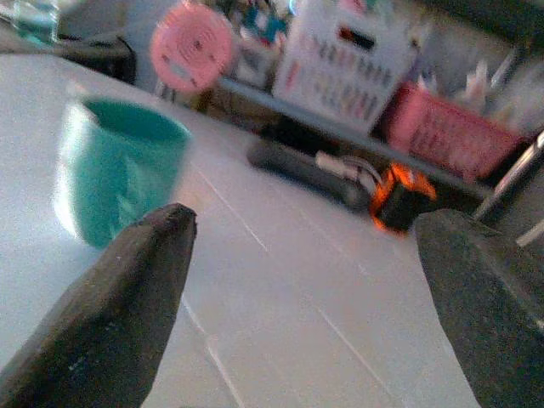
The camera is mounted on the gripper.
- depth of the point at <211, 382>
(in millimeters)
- 198 mm
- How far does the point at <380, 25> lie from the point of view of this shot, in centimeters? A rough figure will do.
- 65 cm
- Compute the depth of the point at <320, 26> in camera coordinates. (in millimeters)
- 651 mm
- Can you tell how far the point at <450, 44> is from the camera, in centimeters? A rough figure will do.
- 88 cm
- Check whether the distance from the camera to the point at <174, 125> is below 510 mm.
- yes
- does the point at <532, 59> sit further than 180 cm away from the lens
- no
